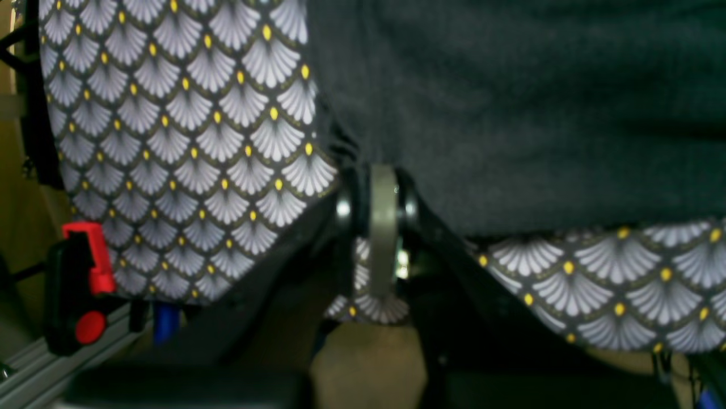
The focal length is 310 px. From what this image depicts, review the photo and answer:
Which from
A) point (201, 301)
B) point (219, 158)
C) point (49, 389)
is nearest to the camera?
point (219, 158)

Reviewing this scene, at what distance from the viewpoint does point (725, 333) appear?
0.454ft

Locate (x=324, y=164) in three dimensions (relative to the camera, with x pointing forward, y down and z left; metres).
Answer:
(0.170, -0.024, 0.025)

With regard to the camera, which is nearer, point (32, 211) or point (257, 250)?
point (257, 250)

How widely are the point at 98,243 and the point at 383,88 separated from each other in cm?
23.6

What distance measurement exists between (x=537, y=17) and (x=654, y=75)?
5.0cm

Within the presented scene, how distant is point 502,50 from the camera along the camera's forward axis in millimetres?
126

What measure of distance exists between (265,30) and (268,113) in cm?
4.1

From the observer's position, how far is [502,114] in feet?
0.445

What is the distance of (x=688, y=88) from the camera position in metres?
0.115

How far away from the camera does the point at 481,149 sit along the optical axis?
141 millimetres

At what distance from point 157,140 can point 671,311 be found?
11.66 inches

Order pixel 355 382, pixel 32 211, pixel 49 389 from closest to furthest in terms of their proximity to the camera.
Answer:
1. pixel 49 389
2. pixel 355 382
3. pixel 32 211

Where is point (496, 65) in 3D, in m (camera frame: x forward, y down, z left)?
(0.128, -0.059, -0.053)

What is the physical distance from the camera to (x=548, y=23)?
0.408 feet

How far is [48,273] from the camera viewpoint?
20.7cm

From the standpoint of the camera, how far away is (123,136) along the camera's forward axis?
0.655 ft

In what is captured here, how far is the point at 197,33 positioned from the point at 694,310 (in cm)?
28.7

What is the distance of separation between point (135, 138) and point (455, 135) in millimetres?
200

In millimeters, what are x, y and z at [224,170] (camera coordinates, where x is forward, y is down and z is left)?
(188, -23, 88)

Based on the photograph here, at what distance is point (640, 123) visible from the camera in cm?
12.4

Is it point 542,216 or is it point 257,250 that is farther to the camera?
point 257,250

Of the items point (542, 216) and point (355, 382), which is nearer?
point (542, 216)
